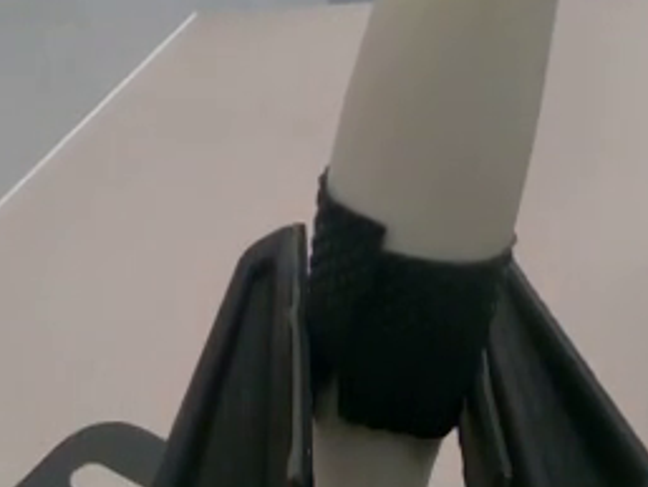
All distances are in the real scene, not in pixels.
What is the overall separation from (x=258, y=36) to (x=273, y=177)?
37.2cm

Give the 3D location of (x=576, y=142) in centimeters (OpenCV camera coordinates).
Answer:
(22.6, -8.9, 74.3)

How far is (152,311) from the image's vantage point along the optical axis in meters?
0.610

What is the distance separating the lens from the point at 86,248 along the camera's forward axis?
692 mm

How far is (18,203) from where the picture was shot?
767 millimetres

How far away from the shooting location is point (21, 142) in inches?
30.67

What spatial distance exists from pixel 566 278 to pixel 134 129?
19.25 inches

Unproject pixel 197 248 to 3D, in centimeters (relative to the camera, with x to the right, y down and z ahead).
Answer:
(-10.3, 0.5, 68.0)

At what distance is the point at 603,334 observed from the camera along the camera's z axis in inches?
20.54

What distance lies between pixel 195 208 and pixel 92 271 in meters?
0.109

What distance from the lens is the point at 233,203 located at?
726 millimetres

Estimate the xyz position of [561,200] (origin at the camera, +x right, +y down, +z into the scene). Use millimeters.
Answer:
(191, -34, 666)

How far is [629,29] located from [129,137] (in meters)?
0.561

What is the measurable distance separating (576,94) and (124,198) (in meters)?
0.447

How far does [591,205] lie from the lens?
2.143 ft

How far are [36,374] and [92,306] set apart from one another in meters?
0.078

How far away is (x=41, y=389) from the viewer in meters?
0.549

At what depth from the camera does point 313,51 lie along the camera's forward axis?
1.018m
